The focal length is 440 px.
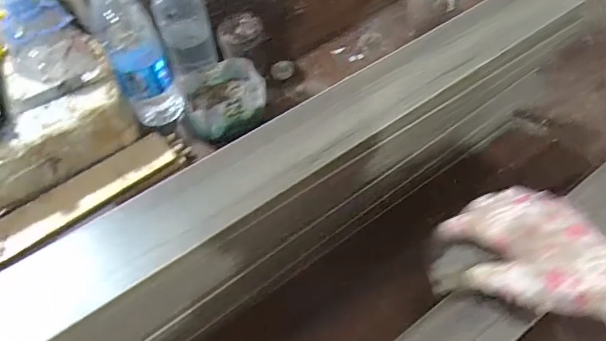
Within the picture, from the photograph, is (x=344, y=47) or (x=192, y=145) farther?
(x=344, y=47)

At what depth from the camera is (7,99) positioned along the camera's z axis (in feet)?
1.624

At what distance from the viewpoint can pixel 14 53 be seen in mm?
518

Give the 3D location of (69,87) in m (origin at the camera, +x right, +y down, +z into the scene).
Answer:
(-0.270, -0.095, 0.504)

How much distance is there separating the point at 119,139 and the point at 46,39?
0.466ft

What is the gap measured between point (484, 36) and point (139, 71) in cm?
38.8

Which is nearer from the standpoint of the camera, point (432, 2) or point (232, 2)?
point (432, 2)

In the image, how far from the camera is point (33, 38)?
0.511m

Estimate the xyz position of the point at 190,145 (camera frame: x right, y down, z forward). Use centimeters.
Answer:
(-15.2, -3.3, 58.9)

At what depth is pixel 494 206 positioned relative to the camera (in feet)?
1.180

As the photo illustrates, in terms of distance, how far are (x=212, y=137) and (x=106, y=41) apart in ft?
0.545

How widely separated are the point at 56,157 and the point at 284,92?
0.311 metres

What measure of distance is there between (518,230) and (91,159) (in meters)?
0.455

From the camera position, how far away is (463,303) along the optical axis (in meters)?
0.384

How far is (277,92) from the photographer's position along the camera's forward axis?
0.646m

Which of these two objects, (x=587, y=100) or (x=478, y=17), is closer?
(x=478, y=17)

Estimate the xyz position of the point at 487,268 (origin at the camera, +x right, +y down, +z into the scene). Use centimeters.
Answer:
(14.7, 7.8, 34.7)

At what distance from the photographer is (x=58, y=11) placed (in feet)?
1.658

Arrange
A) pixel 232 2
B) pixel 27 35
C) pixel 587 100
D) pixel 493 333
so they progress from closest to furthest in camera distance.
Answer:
1. pixel 493 333
2. pixel 27 35
3. pixel 587 100
4. pixel 232 2

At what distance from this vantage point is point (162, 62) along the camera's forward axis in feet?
1.787

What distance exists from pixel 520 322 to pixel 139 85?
19.18 inches

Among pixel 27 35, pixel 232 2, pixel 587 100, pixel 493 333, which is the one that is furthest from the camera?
pixel 232 2

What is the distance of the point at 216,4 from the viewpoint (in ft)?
2.321
